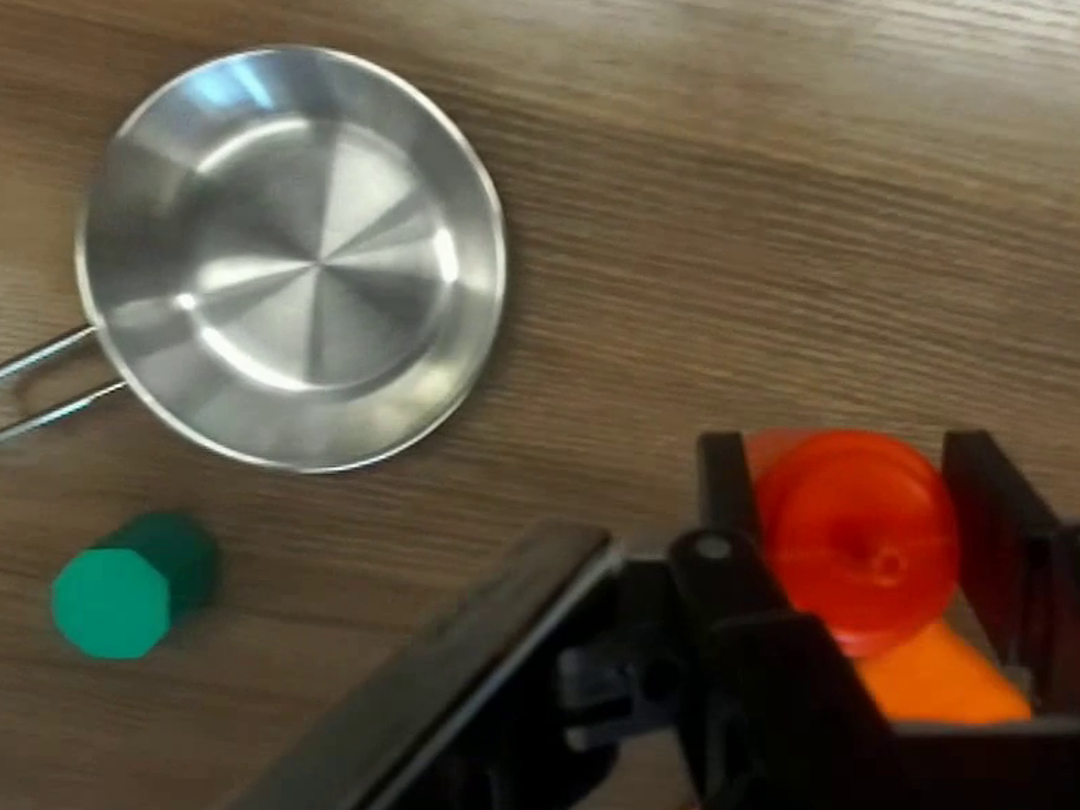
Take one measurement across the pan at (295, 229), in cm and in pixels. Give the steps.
Physical size ≈ 13.0 cm
Edge pixels: (208, 448), (227, 57)
Size in the image = √((227 − 208)² + (448 − 57)²) = 391 px
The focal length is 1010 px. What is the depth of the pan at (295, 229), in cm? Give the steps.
Distance = focal length × physical size ÷ size in the image = 1010 × 13.0 ÷ 391 = 33.6 cm
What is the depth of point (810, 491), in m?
0.148
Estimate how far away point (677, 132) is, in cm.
34.7
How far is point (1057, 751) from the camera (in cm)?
9.2
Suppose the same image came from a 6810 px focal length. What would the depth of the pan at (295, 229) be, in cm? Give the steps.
Distance = focal length × physical size ÷ size in the image = 6810 × 13.0 ÷ 391 = 226.4 cm
